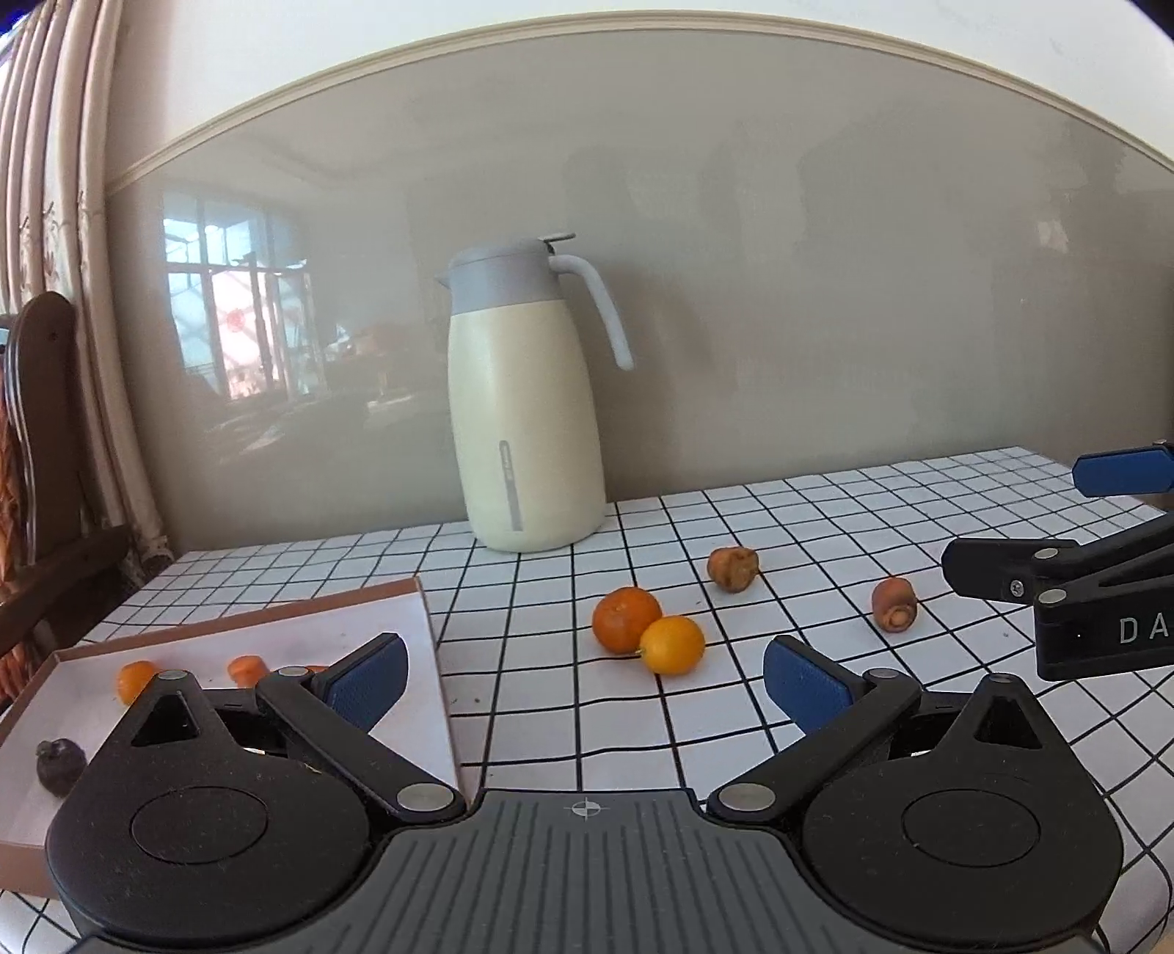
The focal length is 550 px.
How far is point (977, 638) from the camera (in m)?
0.27
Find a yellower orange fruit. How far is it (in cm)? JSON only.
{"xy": [672, 644], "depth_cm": 29.0}
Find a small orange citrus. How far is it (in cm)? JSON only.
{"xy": [134, 679], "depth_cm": 26.8}
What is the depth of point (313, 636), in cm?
33.9
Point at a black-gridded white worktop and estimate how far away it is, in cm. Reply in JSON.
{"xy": [734, 529], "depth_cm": 48.0}
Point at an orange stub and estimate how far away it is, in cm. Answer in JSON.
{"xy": [246, 666], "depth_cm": 29.5}
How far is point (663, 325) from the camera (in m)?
0.56
